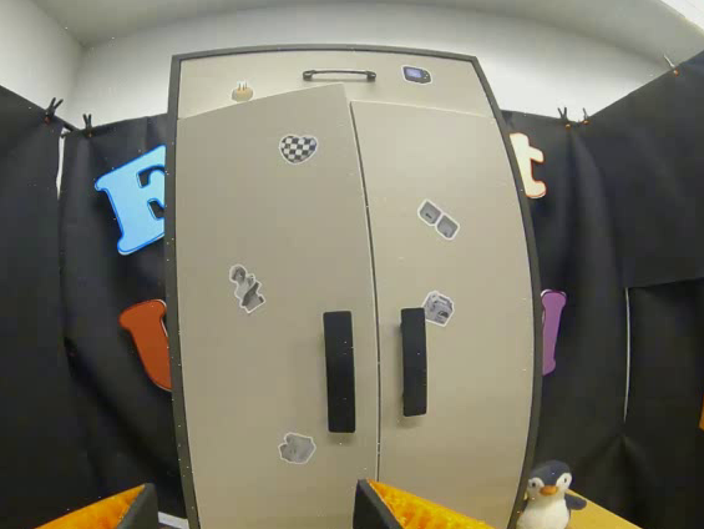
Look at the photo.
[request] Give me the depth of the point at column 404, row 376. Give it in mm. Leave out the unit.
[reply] 435
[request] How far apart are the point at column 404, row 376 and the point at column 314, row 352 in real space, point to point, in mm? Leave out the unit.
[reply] 108
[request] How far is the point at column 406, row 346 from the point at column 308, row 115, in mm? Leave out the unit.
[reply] 323
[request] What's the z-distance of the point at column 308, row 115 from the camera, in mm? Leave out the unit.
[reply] 448
